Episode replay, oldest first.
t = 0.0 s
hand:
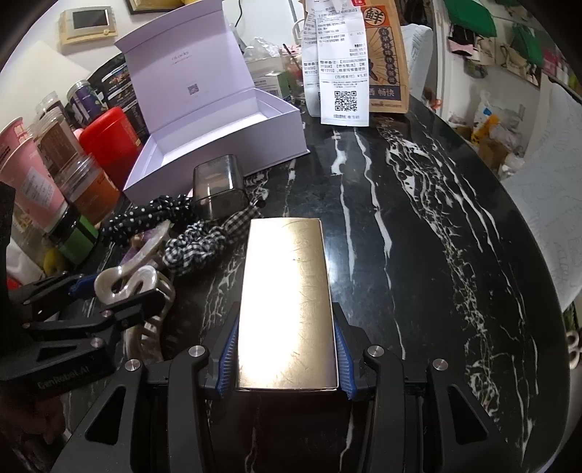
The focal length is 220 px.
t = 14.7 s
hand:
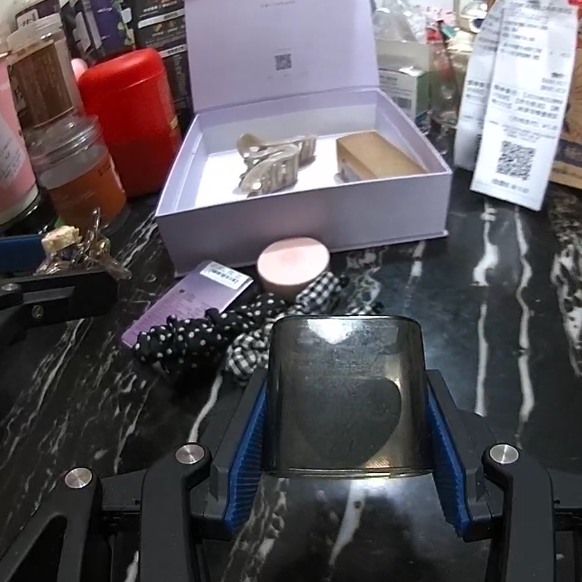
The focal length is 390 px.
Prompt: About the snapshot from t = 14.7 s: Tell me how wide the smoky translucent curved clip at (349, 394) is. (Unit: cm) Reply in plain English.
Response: I'd estimate 4.3cm.

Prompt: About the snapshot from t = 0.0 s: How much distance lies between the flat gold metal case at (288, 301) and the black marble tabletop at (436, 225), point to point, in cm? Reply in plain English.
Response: I get 14.3cm.

